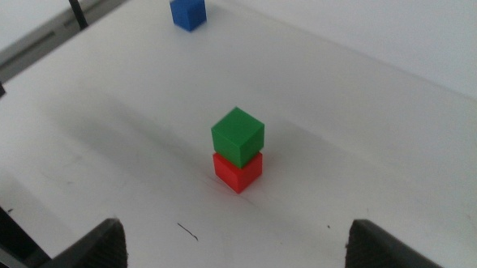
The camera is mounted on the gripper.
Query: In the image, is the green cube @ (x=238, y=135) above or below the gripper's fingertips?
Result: Above.
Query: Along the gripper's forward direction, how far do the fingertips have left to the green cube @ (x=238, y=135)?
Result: Roughly 33.3 cm.
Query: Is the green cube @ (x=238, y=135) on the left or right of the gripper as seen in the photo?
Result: Right.
